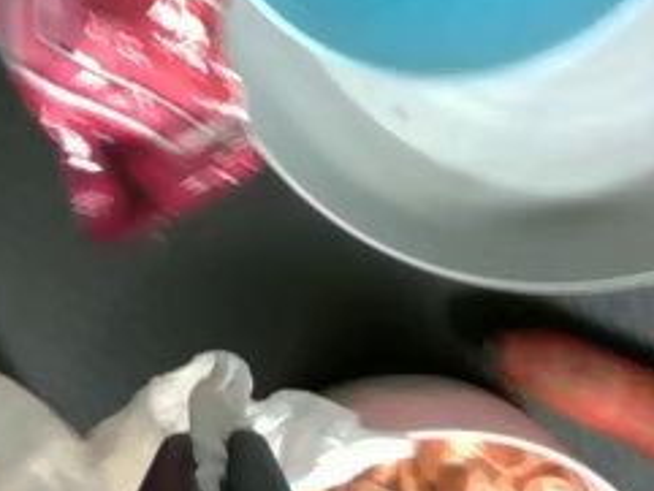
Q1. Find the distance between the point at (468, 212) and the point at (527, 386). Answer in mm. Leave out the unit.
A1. 50

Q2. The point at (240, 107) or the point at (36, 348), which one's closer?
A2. point at (240, 107)

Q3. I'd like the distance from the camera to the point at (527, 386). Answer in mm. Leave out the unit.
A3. 242

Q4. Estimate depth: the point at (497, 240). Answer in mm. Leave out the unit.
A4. 227

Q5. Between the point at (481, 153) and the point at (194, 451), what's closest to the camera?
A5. point at (194, 451)

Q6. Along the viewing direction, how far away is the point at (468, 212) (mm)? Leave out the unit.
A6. 228

